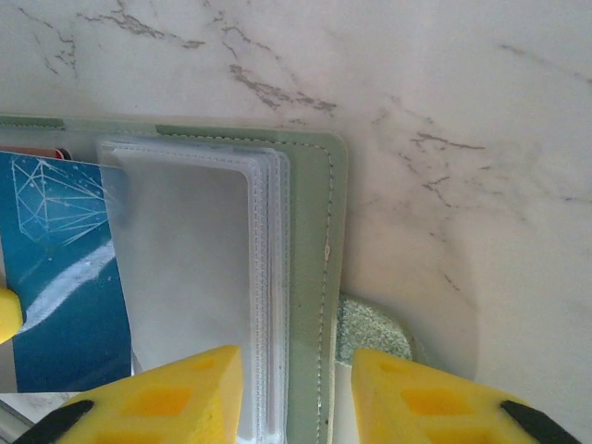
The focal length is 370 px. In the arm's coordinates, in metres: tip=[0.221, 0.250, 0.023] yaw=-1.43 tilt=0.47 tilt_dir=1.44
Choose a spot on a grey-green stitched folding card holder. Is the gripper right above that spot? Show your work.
Grey-green stitched folding card holder: at (313, 268)
Going straight down, the gripper lands at: (309, 350)
Gap right in the image: about -0.001 m
Gap up in the image: about 0.024 m
Image right, in the arm's axes = (cos(yaw), sin(yaw)) = (cos(-1.43), sin(-1.43)) = (0.140, -0.990)
Image up, in the arm's axes = (-sin(yaw), cos(yaw)) = (0.990, 0.140)
Move = gap right * image right + gap up * image up = -0.001 * (0.140, -0.990) + 0.024 * (0.990, 0.140) = (0.024, 0.004) m
New position = tip + move = (0.221, 0.250) + (0.024, 0.004) = (0.245, 0.254) m
Distance to move = sqrt(0.024^2 + 0.004^2) = 0.024 m
Lined up (within 0.02 m)? 0.024 >= 0.02, so no
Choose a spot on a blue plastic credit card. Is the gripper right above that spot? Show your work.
Blue plastic credit card: at (55, 278)
Going straight down, the gripper lands at: (309, 350)
Gap right in the image: about -0.080 m
Gap up in the image: about 0.012 m
Image right, in the arm's axes = (cos(yaw), sin(yaw)) = (cos(-1.43), sin(-1.43)) = (0.140, -0.990)
Image up, in the arm's axes = (-sin(yaw), cos(yaw)) = (0.990, 0.140)
Move = gap right * image right + gap up * image up = -0.080 * (0.140, -0.990) + 0.012 * (0.990, 0.140) = (0.001, 0.081) m
New position = tip + move = (0.221, 0.250) + (0.001, 0.081) = (0.222, 0.331) m
Distance to move = sqrt(0.001^2 + 0.081^2) = 0.081 m
Lined up (within 0.02 m)? 0.081 >= 0.02, so no
